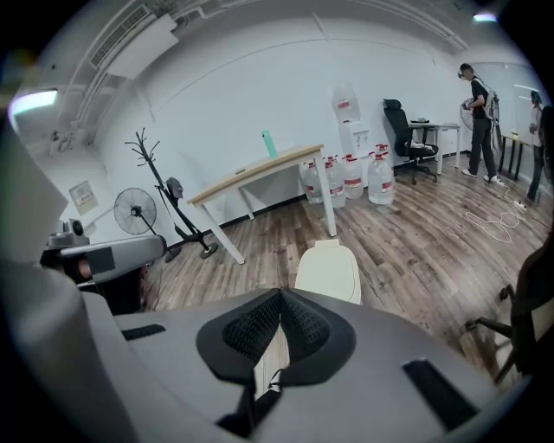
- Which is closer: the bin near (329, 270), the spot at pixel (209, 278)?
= bin near (329, 270)
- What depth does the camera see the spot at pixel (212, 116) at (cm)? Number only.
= 137.8
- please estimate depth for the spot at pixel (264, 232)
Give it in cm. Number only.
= 170.5
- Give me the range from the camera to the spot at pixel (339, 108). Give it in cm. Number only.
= 129.7
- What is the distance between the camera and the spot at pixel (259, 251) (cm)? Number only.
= 142.8
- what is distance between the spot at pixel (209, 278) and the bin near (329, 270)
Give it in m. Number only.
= 1.387
